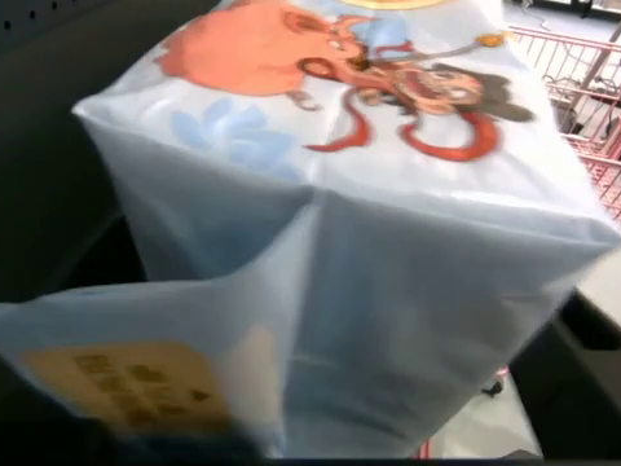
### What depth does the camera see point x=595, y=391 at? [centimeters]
It's 7.7 cm away.

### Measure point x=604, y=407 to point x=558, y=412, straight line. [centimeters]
That's roughly 1.2 cm.

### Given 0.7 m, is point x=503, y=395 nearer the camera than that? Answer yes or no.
No

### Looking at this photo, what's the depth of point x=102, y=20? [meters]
About 0.346 m.

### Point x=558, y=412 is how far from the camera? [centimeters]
8.6 cm from the camera.

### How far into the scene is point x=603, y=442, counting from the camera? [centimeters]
I'd say 7.6 cm.

